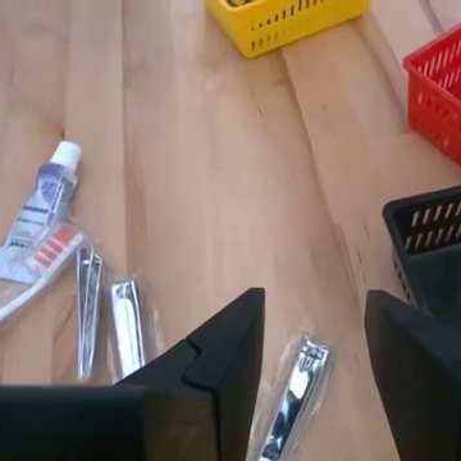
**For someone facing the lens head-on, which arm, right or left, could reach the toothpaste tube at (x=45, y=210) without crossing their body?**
Right.

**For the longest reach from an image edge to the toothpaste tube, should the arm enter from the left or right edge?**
Right.

